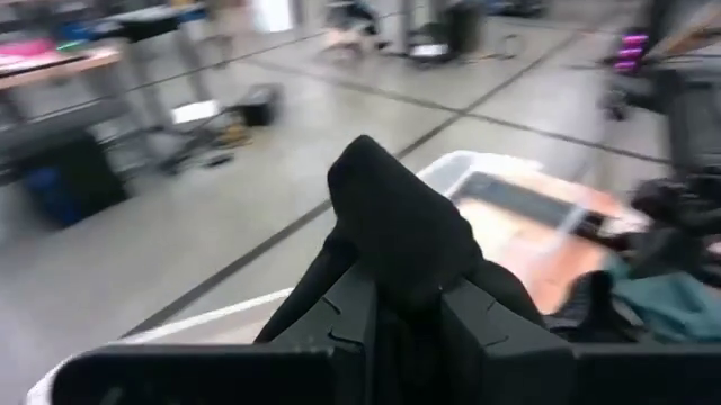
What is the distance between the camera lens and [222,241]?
6.760 ft

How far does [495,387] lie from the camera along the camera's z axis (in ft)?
0.177

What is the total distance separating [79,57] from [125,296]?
1.447 metres

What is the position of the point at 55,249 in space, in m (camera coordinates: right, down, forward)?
(-1.758, 0.245, 2.058)

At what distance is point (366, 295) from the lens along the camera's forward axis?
7.7cm

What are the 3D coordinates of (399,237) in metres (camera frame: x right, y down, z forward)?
(0.009, 0.008, 0.095)

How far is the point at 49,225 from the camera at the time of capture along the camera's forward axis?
2.229 m

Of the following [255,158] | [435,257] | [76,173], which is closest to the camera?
[435,257]

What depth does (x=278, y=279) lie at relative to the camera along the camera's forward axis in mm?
1828

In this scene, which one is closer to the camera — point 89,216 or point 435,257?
point 435,257

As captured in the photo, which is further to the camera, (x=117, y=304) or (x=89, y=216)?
(x=89, y=216)

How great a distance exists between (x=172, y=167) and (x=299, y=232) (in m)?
1.245

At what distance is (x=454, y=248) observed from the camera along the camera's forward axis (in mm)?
96

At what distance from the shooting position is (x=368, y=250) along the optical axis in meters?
0.096

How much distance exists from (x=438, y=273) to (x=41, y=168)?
2.624 meters

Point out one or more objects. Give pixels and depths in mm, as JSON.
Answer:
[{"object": "black cloth", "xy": [401, 243], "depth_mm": 95}]

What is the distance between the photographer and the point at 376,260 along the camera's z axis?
0.094 m

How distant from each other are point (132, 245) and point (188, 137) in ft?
3.619
